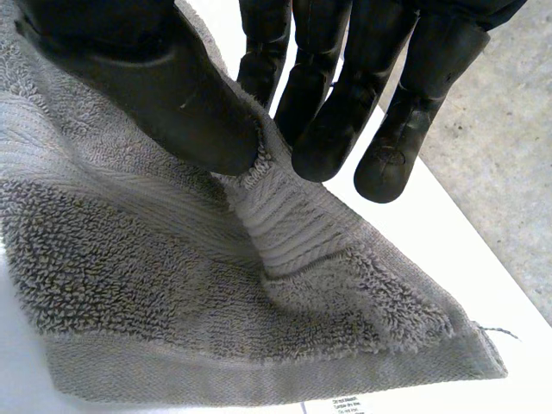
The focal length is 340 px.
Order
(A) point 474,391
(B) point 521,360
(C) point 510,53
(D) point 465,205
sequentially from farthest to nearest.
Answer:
1. (D) point 465,205
2. (C) point 510,53
3. (B) point 521,360
4. (A) point 474,391

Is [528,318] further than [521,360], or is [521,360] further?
[528,318]

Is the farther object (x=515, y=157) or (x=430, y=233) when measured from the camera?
(x=515, y=157)

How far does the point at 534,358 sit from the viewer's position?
1.383 feet

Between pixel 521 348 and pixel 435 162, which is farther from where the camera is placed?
pixel 435 162

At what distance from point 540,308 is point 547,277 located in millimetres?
55

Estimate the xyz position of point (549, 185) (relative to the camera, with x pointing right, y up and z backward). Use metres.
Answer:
(0.410, 0.028, -0.498)

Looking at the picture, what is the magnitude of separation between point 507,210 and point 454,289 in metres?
0.24

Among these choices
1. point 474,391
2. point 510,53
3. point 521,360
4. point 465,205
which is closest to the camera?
point 474,391

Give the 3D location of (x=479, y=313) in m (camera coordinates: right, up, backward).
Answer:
(0.243, -0.128, -0.395)

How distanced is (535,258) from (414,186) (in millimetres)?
234

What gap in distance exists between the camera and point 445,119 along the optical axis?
0.56m

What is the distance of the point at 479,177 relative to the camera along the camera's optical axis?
0.55m

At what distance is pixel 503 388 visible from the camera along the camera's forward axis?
32.6cm

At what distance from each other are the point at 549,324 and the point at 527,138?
30.0cm

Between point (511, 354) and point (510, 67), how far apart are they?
39.4cm

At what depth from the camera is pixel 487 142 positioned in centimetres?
53.1

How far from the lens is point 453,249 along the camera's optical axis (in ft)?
1.50

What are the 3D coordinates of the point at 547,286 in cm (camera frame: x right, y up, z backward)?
(43.2, -13.0, -53.0)

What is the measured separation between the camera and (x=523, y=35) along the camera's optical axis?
47.5cm

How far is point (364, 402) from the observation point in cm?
21.0

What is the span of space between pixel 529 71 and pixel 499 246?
0.886 ft

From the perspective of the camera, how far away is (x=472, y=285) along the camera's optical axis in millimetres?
427
